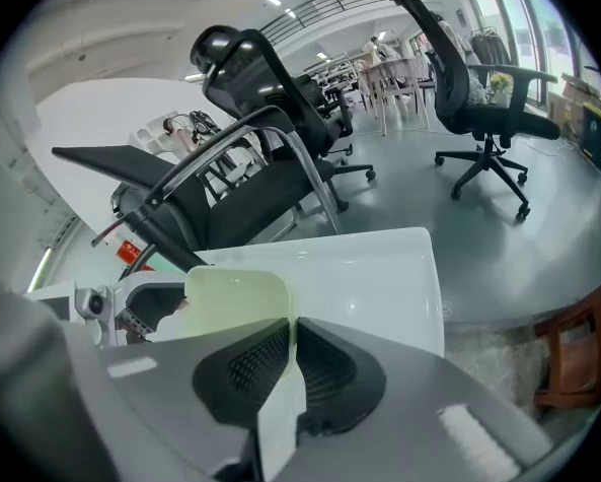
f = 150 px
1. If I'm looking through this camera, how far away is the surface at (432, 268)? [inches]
Roughly 4.3 in from the viewpoint.
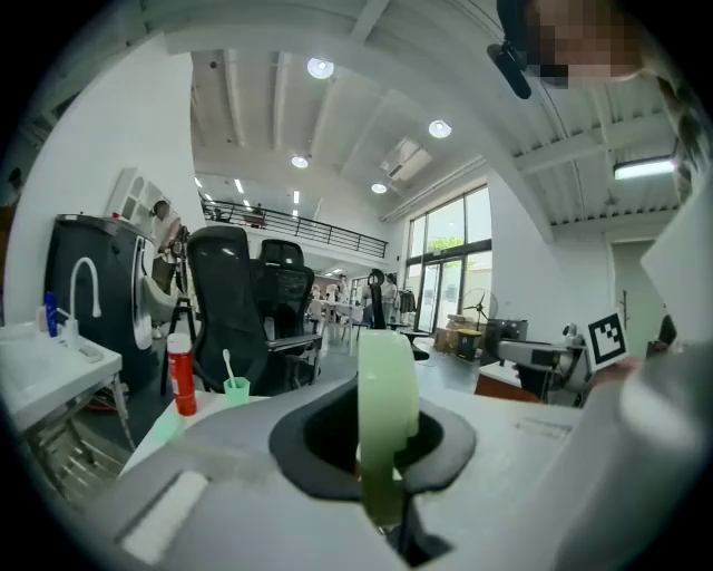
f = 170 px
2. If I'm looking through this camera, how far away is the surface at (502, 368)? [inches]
Roughly 37.4 in from the viewpoint.
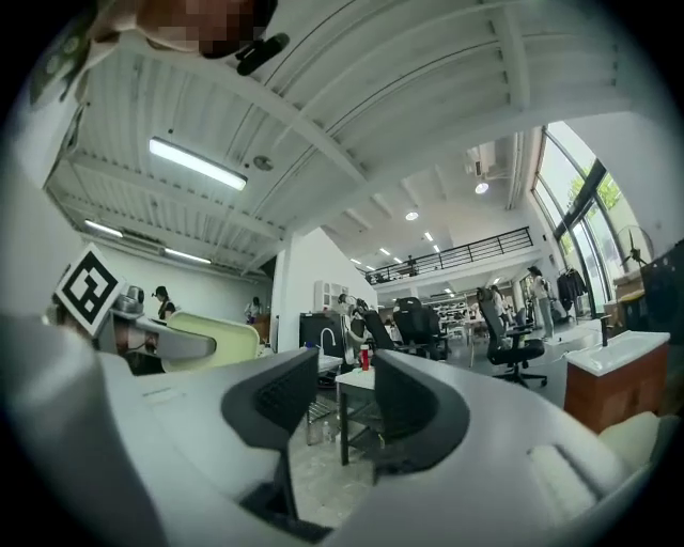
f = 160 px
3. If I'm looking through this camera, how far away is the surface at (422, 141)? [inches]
Roughly 48.4 in from the viewpoint.
